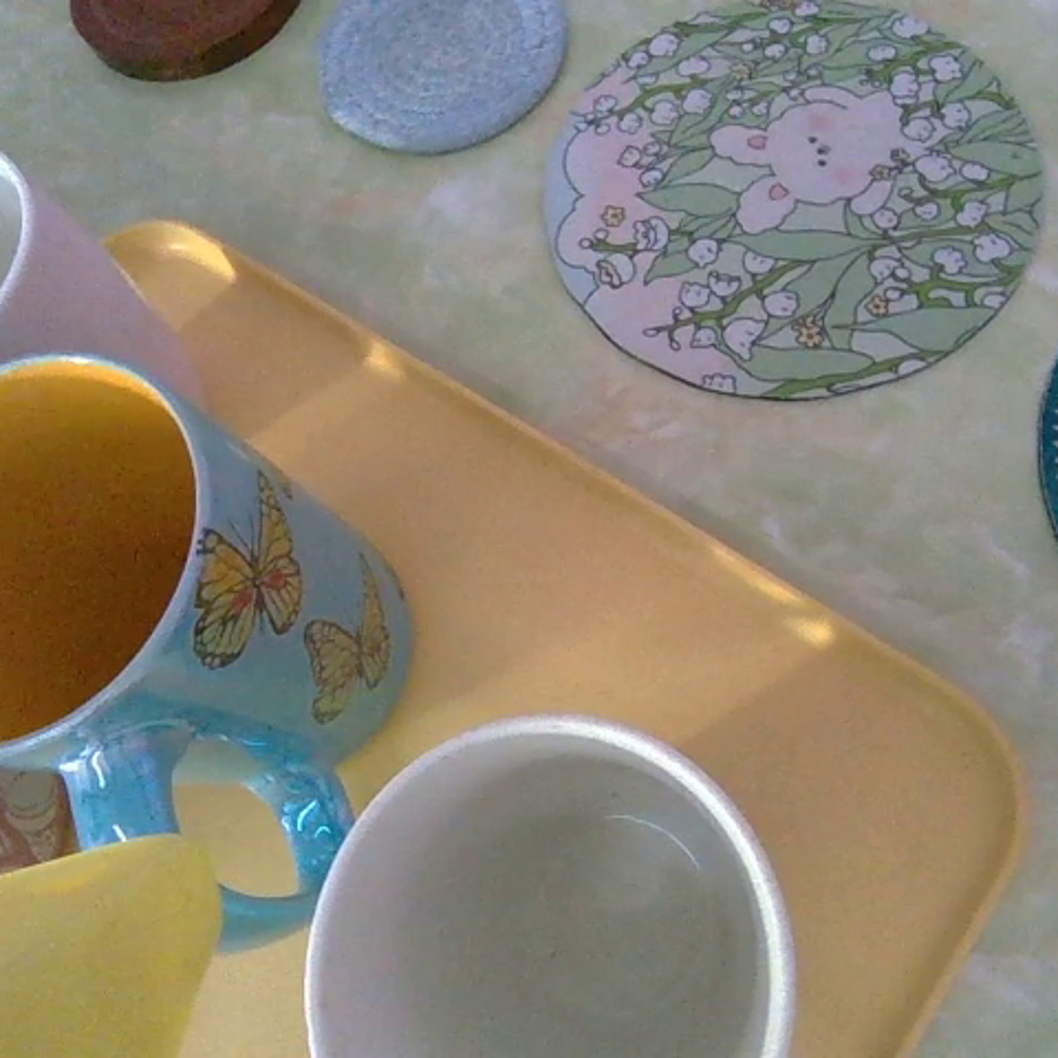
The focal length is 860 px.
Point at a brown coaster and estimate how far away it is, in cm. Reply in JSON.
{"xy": [146, 38], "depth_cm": 37.0}
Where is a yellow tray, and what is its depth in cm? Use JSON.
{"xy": [563, 594], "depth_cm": 27.0}
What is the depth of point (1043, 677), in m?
0.246
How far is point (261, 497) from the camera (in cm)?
18.8
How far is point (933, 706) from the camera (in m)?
0.242
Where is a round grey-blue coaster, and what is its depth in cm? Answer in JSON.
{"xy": [422, 76], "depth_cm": 34.9}
